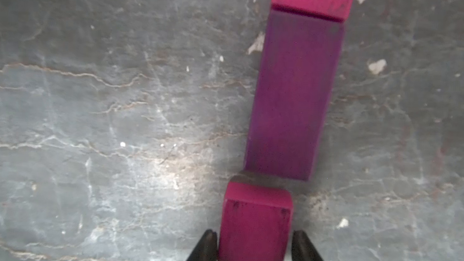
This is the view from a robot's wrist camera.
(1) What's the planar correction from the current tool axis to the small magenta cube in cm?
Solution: Move 0.2 centimetres left and 1.0 centimetres up to align with the small magenta cube.
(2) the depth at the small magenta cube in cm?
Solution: I'd say 8.8 centimetres.
